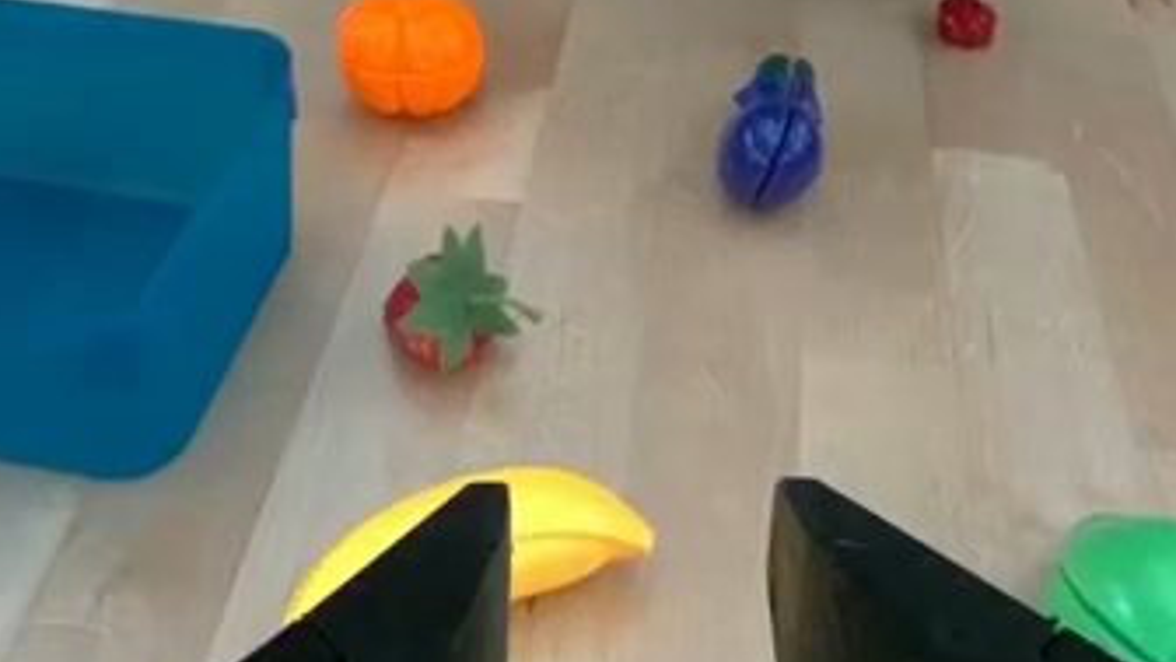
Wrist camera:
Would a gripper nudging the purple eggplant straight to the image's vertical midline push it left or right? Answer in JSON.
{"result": "left"}
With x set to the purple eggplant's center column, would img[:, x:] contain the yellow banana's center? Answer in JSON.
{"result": "no"}
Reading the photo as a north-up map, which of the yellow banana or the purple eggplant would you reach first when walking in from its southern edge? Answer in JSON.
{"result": "the yellow banana"}
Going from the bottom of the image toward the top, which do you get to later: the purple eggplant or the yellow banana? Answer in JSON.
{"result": "the purple eggplant"}
